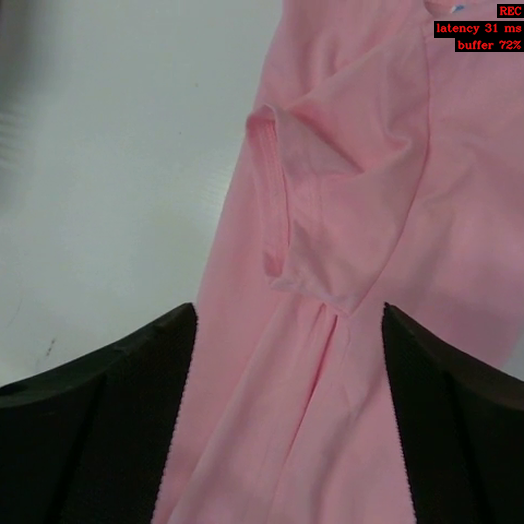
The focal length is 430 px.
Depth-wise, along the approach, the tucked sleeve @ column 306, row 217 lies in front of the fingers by 12.9cm.
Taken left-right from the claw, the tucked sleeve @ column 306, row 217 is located 0.6cm to the right.
